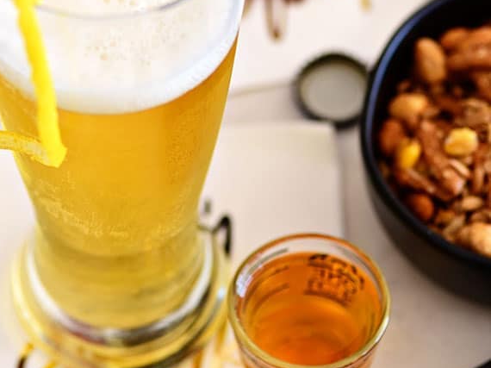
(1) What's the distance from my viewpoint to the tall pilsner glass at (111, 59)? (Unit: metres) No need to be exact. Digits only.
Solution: 0.49
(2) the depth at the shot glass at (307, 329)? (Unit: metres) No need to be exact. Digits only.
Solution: 0.59
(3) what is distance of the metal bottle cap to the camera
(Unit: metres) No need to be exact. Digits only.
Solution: 0.65
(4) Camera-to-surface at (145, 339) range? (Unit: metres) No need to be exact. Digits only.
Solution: 0.61
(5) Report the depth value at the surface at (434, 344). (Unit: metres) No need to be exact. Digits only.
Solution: 0.60
